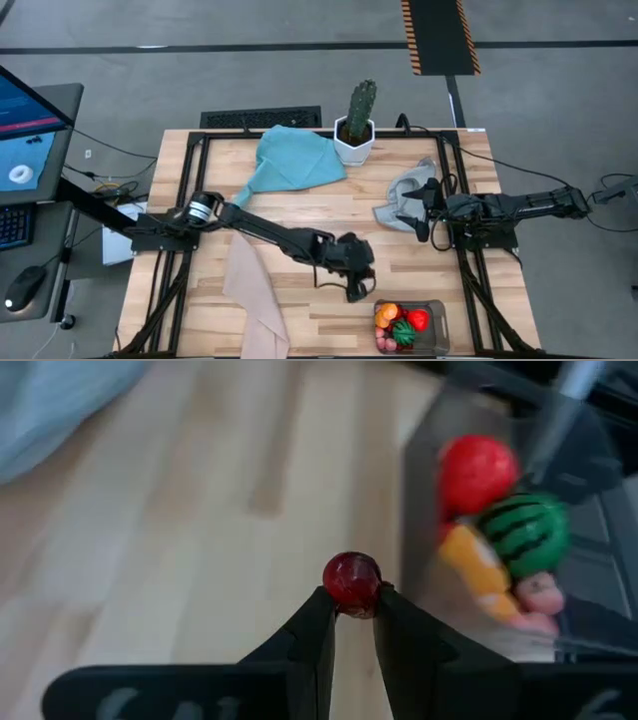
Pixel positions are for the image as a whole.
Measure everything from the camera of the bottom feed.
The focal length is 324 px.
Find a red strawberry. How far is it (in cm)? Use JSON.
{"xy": [476, 469], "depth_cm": 22.8}
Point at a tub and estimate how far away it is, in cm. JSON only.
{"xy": [419, 511], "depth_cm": 24.3}
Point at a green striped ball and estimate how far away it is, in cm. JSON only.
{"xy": [527, 533], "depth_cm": 22.3}
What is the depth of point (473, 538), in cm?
20.3
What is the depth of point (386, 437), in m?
0.280
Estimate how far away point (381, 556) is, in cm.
23.6
